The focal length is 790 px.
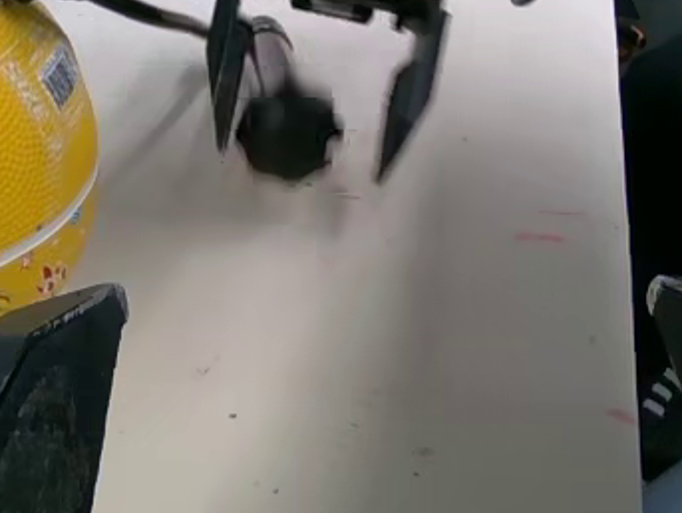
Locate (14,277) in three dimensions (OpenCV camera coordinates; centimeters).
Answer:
(-10.2, 0.6, 24.1)

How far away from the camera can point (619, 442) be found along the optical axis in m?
0.25

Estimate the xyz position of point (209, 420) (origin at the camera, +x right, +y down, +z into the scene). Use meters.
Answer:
(-0.044, 0.055, 0.264)

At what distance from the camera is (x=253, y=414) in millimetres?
265

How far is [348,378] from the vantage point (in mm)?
276

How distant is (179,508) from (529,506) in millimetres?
104

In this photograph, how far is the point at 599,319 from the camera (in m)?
0.29

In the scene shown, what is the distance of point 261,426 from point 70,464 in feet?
0.60

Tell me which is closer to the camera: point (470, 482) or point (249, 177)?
point (470, 482)

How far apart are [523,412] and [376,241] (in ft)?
0.34

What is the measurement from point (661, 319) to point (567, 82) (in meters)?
0.37

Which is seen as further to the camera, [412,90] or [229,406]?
[412,90]

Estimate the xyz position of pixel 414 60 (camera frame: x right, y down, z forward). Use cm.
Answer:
(3.1, -8.2, 32.6)

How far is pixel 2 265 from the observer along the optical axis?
0.23 metres

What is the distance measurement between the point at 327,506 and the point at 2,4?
0.18 m

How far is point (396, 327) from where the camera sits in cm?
29.5

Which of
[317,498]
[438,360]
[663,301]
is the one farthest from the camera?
[438,360]

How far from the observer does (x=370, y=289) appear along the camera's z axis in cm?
31.3

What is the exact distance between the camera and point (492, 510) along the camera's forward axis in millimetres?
233

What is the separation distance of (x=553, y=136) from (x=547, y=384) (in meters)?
0.17

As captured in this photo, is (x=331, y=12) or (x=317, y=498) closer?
(x=317, y=498)

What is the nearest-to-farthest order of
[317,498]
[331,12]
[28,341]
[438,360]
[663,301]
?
[28,341]
[663,301]
[317,498]
[438,360]
[331,12]

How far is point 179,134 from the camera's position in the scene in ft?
1.35
